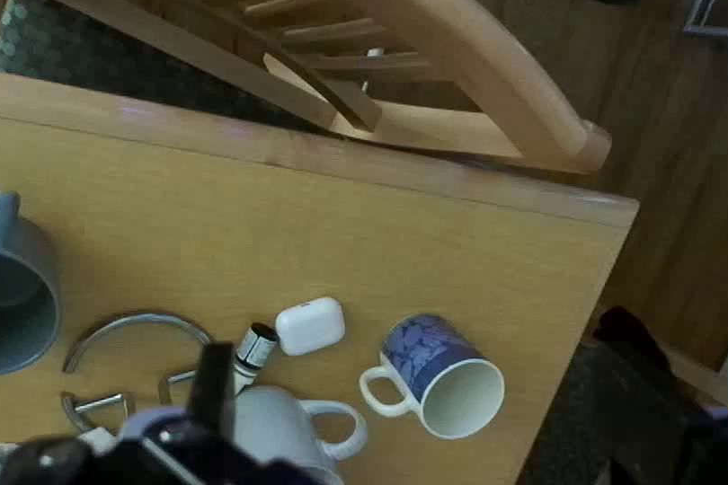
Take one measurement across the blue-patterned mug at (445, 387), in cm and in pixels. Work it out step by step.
Real span ≈ 11.5 cm
Edge pixels: (381, 347), (494, 418)
Span in the image = √((494 − 381)² + (418 − 347)²) = 133 px
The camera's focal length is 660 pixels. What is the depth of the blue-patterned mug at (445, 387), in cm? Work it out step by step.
Depth = focal length × real span ÷ span in the image = 660 × 11.5 ÷ 133 = 57.1 cm
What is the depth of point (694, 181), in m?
1.778
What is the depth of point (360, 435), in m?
0.637
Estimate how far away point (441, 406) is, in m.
0.571
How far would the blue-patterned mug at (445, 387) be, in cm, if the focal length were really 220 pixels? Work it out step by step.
Depth = focal length × real span ÷ span in the image = 220 × 11.5 ÷ 133 = 19.0 cm
